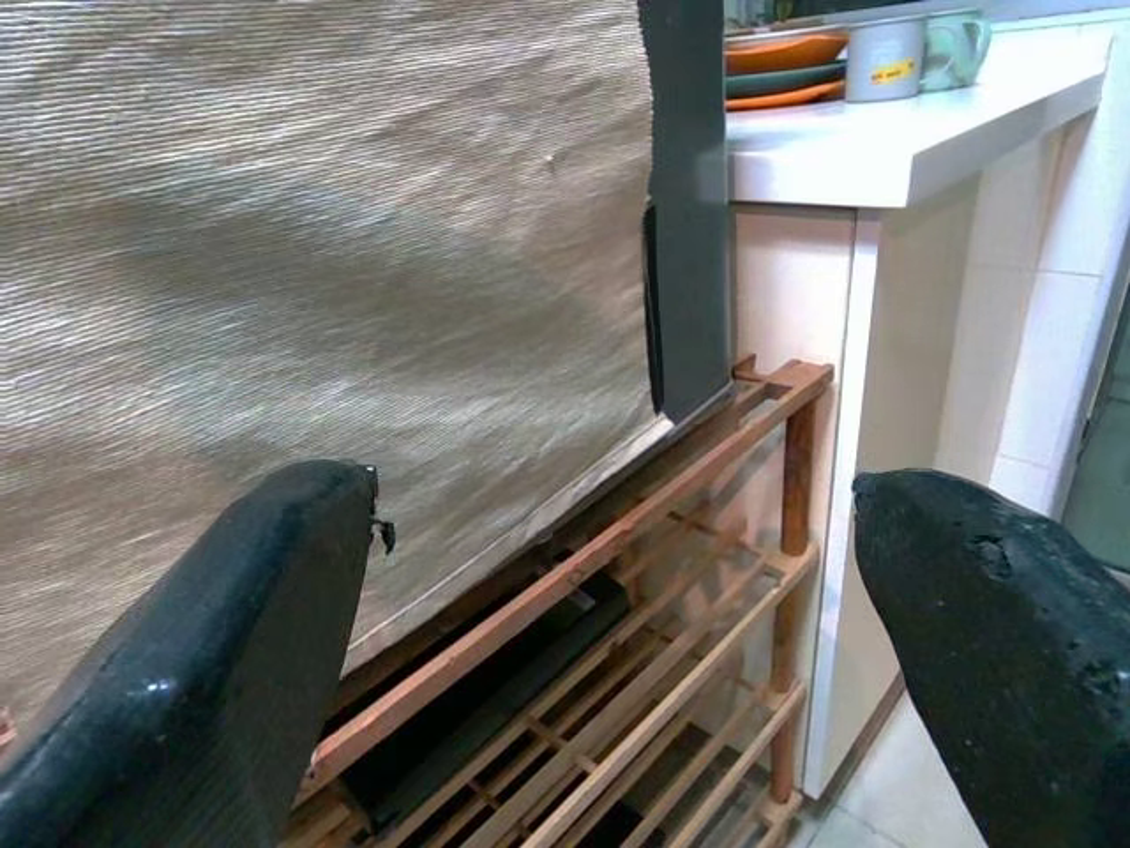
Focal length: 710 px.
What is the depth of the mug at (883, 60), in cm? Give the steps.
Actual size ~ 8.3 cm
Edge pixels: (848, 60), (922, 60)
Apparent size = 922 - 848 = 74 px
Depth = focal length * actual size / apparent size = 710 * 8.3 / 74 = 79.6 cm
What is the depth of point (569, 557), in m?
0.397
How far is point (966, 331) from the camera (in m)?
0.786
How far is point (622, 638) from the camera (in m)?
0.584
